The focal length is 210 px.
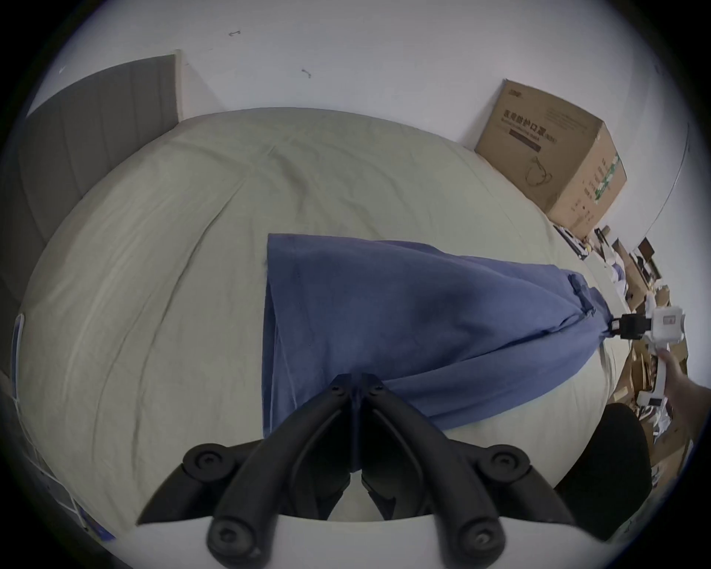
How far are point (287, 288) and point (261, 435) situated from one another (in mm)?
104

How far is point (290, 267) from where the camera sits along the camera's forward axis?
0.534 feet

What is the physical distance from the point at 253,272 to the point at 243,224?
66mm

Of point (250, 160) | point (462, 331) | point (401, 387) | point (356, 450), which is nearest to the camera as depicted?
point (356, 450)

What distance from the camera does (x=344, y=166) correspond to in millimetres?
304

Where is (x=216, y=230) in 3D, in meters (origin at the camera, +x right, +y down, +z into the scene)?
(-0.138, -0.055, 0.176)

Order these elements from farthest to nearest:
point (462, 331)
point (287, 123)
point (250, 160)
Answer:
point (287, 123), point (250, 160), point (462, 331)

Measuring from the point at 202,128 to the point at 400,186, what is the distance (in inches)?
25.02

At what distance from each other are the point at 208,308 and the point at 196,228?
102 millimetres

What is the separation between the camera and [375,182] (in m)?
0.29

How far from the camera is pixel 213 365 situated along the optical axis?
0.11m

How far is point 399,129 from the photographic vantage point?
64.4cm

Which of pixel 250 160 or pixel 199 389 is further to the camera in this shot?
pixel 250 160

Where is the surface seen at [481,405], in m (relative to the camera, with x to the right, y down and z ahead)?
(0.098, 0.093, 0.128)

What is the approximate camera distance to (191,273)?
143 millimetres

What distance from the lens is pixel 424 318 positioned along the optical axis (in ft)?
0.50

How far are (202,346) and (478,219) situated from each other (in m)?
0.39

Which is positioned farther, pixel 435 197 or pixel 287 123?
pixel 287 123

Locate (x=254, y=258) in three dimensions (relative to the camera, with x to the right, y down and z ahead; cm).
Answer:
(-8.6, -2.3, 16.6)

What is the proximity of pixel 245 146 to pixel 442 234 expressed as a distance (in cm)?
38.2

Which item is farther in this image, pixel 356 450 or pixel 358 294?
pixel 358 294

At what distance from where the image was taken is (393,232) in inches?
8.71

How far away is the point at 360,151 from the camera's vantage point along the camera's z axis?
1.203 feet
